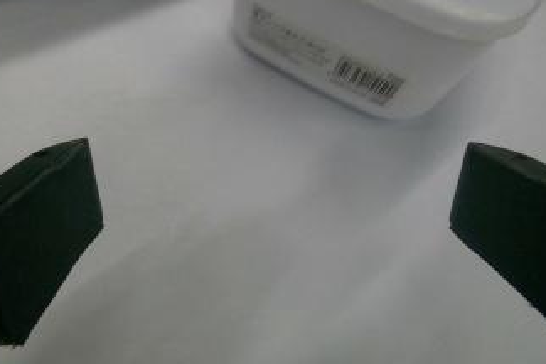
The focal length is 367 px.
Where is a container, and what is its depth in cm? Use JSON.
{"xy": [390, 29], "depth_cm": 13.1}
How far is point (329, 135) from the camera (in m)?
0.162
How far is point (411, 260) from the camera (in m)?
0.139
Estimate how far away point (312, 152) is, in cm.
15.6
